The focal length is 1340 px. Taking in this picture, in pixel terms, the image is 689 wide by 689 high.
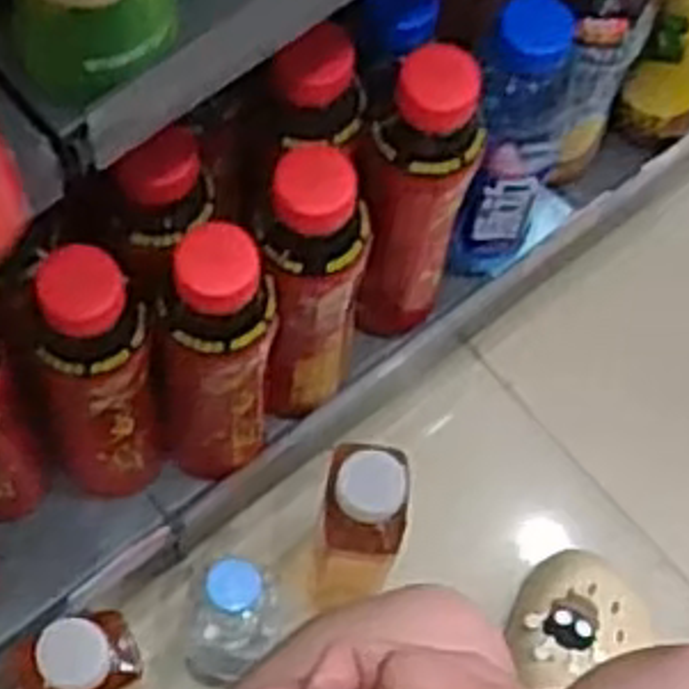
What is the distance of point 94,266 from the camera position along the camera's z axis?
610 mm

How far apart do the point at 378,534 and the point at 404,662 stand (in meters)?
0.420

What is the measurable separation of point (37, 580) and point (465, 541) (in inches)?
13.87

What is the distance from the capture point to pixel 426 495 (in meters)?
1.013

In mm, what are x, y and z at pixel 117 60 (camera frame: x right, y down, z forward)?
(-81, -101, 490)

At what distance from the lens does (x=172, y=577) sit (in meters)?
0.921

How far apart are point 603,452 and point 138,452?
40.8 cm

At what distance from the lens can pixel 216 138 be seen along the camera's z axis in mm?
703

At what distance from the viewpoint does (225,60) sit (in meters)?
0.527

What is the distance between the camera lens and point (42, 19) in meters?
0.481

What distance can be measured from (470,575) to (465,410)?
124mm

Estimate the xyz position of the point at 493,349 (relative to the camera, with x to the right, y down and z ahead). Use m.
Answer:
(0.114, 0.004, 1.045)

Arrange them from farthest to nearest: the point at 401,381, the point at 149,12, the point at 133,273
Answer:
the point at 401,381 > the point at 133,273 > the point at 149,12

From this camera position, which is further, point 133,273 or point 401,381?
point 401,381

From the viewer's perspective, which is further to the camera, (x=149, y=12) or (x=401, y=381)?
(x=401, y=381)

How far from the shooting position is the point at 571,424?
104.6cm

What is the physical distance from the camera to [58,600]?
79.0 cm

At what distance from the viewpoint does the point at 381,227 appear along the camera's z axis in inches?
29.62

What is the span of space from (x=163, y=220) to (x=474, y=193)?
0.215 metres

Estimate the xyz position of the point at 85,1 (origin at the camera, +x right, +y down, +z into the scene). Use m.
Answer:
(-0.088, -0.115, 0.463)

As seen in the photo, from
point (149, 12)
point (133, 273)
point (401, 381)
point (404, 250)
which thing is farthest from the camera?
point (401, 381)

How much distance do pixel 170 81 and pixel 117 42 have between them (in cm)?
3.2

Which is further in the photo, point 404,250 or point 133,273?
point 404,250
